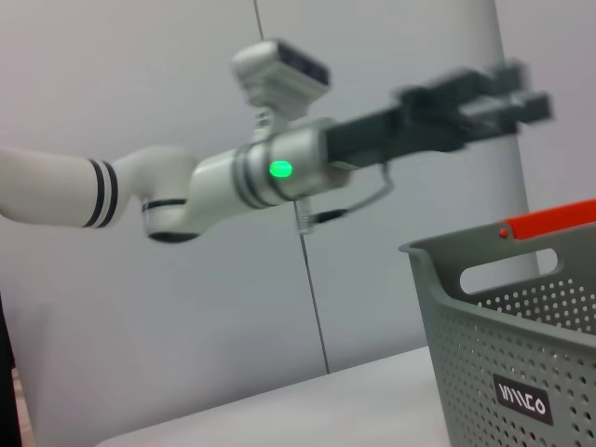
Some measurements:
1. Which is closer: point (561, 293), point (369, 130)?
point (369, 130)
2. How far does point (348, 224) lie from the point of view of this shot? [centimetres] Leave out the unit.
84.6
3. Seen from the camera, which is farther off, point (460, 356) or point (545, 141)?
point (545, 141)
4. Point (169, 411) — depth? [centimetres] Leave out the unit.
78.7
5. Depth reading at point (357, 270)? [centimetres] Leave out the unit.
85.2
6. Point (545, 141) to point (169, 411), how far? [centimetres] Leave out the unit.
64.7
